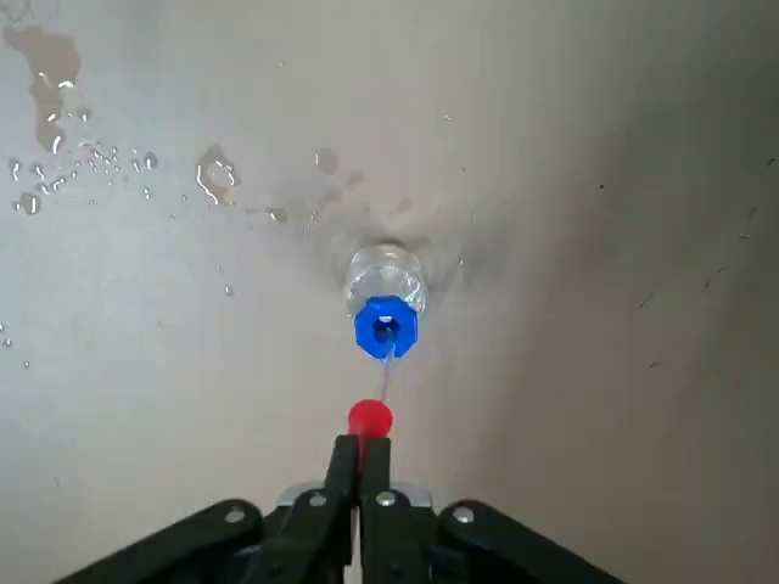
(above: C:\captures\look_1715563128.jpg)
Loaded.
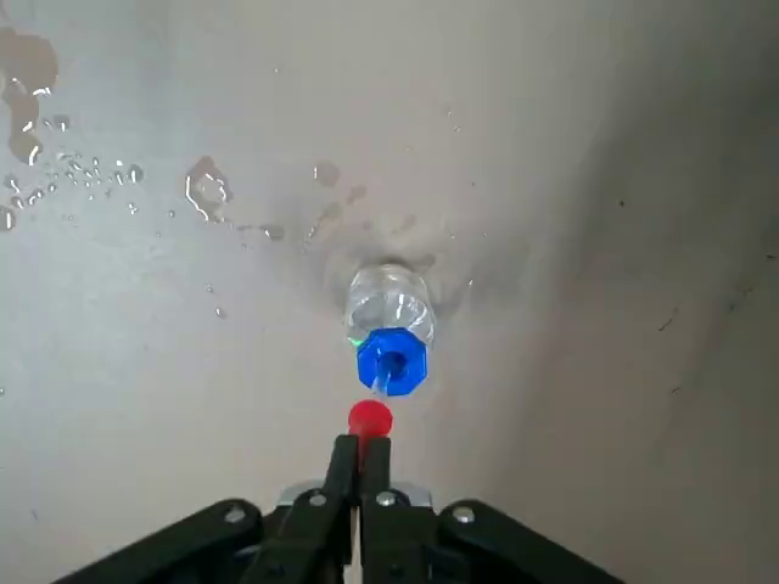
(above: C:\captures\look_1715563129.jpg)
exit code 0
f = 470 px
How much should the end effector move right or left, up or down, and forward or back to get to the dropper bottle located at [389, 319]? right by 8 mm, then up by 27 mm, then forward by 118 mm
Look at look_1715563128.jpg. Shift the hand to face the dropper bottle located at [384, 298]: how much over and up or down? right by 4 mm, then up by 39 mm
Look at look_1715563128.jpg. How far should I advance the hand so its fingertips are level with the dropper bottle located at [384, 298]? approximately 112 mm
